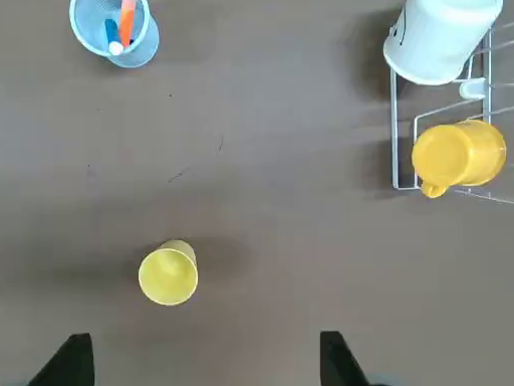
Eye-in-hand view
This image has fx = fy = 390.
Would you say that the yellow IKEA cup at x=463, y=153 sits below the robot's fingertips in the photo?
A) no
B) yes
A
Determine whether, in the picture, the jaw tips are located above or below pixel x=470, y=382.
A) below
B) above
B
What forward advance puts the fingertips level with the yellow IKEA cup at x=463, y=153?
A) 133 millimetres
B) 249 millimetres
B
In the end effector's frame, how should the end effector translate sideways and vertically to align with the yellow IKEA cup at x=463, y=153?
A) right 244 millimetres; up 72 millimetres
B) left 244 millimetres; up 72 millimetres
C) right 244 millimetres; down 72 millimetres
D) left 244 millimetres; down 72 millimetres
A
